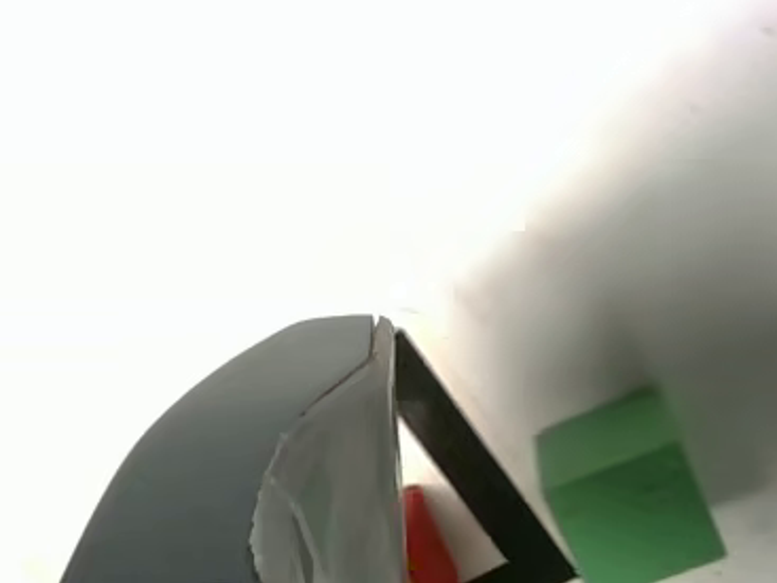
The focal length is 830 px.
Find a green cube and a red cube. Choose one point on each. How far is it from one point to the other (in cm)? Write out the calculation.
Green cube: at (627, 490), depth: about 22.3 cm
Red cube: at (432, 554), depth: about 27.2 cm
Gap across the image: about 5.6 cm
Depth gap = 27.2 - 22.3 = 4.9 cm
Straight-line distance = sqrt(gap across the image^2 + depth gap^2) = sqrt(5.6^2 + 4.9^2) = 7.4 cm
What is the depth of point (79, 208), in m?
0.254
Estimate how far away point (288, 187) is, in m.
0.243
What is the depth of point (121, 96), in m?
0.239
